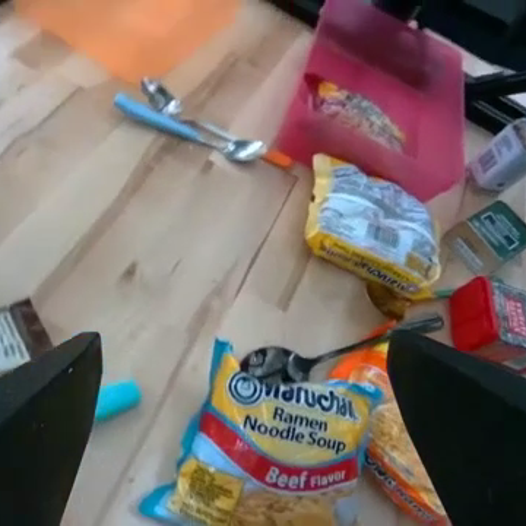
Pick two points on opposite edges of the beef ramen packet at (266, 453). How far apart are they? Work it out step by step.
Real size ~ 11.0 cm
Endpoints: (187, 429), (356, 480)
Size in the image = sqrt((356 - 187)**2 + (480 - 429)**2) = 177 px
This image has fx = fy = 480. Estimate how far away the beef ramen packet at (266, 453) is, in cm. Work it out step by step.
Distance = focal length * real size / size in the image = 480 * 11.0 / 177 = 29.8 cm
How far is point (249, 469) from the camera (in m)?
0.28
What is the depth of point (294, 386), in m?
0.29
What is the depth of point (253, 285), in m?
0.40
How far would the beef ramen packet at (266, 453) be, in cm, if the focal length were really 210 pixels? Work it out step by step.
Distance = focal length * real size / size in the image = 210 * 11.0 / 177 = 13.1 cm
